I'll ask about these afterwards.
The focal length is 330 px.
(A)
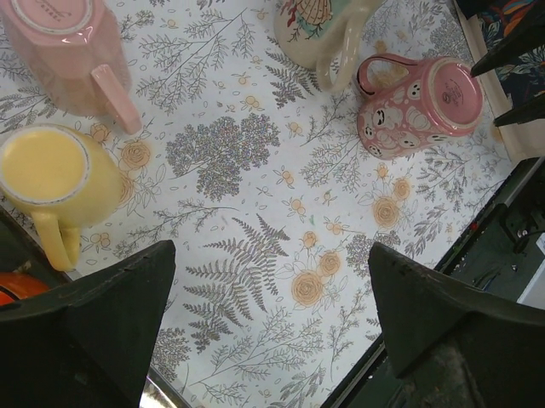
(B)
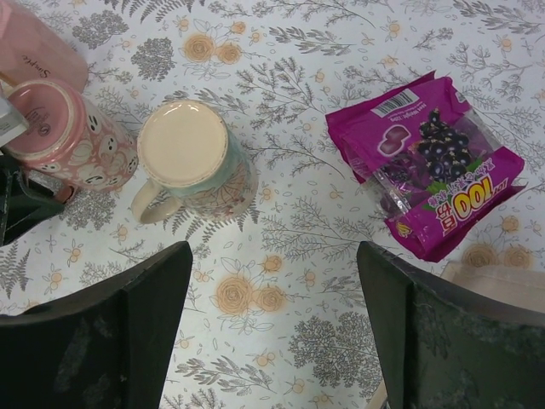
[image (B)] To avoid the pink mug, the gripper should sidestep right.
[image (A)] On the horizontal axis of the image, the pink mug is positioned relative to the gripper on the right.
